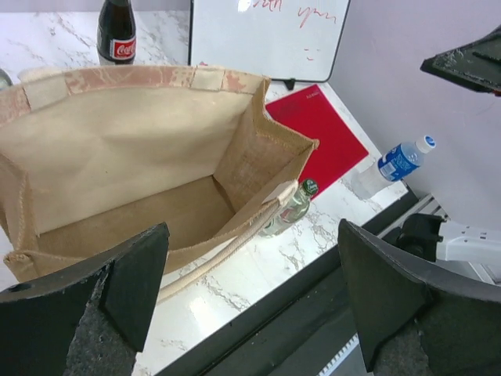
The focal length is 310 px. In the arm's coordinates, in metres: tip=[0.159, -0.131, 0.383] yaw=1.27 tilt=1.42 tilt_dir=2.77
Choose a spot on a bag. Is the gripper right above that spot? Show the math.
Bag: pixel (113, 152)
Spot straight below the gripper: (155, 320)
Error right in the image ≈ -0.100 m
Error up in the image ≈ 0.196 m
Image right, in the arm's axes = (cos(yaw), sin(yaw)) = (cos(1.27), sin(1.27)) = (0.296, 0.955)
Image up, in the arm's axes = (-sin(yaw), cos(yaw)) = (-0.955, 0.296)
Move = error right × image right + error up × image up = -0.100 × (0.296, 0.955) + 0.196 × (-0.955, 0.296) = (-0.217, -0.037) m
New position = tip + move = (0.159, -0.131) + (-0.217, -0.037) = (-0.058, -0.168) m
Length of the move = √((-0.217)² + (-0.037)²) = 0.220 m
Lined up (within 0.02 m)? 0.220 ≥ 0.02, so no
